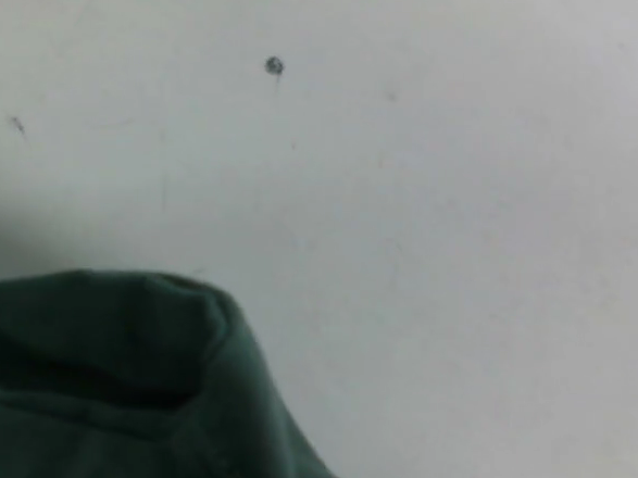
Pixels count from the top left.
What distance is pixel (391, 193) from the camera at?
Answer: 172 mm.
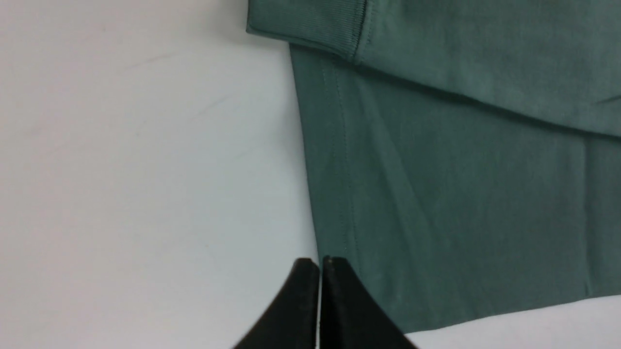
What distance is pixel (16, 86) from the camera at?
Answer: 213 mm.
